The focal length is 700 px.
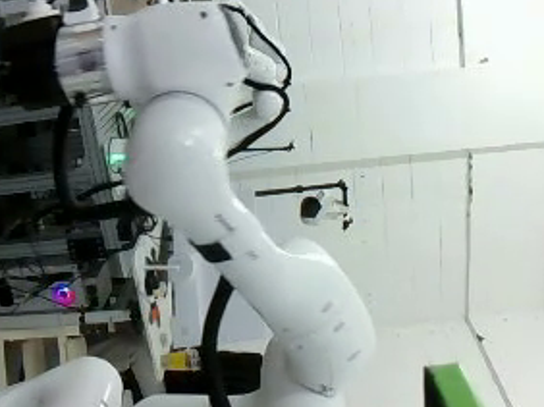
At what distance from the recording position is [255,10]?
3.64 m

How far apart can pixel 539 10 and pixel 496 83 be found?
18.47 inches

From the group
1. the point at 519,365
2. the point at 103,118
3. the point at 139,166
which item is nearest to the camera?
the point at 139,166

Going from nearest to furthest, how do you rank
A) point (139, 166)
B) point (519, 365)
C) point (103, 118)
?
point (139, 166) → point (103, 118) → point (519, 365)

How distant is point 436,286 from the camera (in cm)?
407.8

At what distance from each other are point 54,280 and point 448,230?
7.541ft

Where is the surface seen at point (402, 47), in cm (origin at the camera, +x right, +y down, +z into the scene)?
(70.5, -83.2, 364.9)

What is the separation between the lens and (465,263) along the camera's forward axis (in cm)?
400.7

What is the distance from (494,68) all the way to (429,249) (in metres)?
1.10

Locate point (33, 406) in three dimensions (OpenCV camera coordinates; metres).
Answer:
(-0.323, 0.279, 0.892)

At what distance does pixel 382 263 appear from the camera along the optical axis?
4054 millimetres

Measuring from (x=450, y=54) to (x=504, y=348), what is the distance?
1.66m

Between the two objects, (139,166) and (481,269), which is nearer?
(139,166)

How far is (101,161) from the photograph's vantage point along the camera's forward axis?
2410mm

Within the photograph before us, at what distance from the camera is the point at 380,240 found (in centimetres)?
400.8

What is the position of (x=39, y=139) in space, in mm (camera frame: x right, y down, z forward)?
(-879, -245, 2549)

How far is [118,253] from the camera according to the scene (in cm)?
257.7

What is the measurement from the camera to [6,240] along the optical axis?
8.429 ft

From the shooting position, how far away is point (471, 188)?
3.86m

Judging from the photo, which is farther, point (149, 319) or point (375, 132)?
point (375, 132)

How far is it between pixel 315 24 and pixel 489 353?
6.753ft

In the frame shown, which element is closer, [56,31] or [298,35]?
[56,31]

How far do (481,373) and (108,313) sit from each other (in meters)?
2.08
